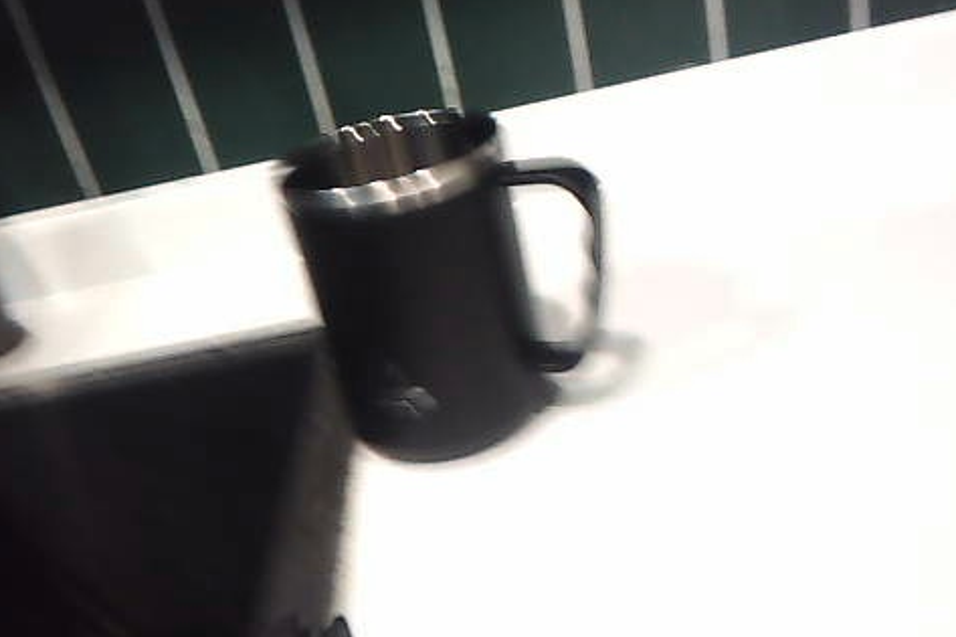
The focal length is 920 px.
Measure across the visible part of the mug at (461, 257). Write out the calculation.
True span ≈ 13.4 cm
Edge pixels: (416, 111), (514, 430)
Span in pixels = √((514 - 416)² + (430 - 111)²) = 334 px
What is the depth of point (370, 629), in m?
0.277
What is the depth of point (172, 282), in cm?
57.6
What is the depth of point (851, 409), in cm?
31.3
